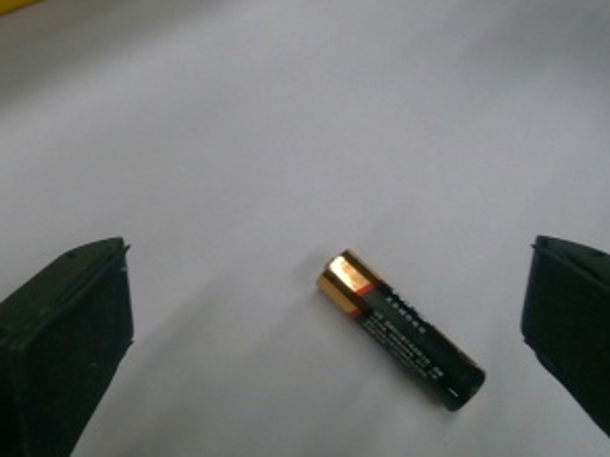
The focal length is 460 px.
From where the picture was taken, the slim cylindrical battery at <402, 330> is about 12.3 cm away.
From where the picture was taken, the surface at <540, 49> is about 21.5 cm away.
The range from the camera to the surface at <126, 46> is 17.1 cm.
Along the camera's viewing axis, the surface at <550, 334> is 8.9 cm out.
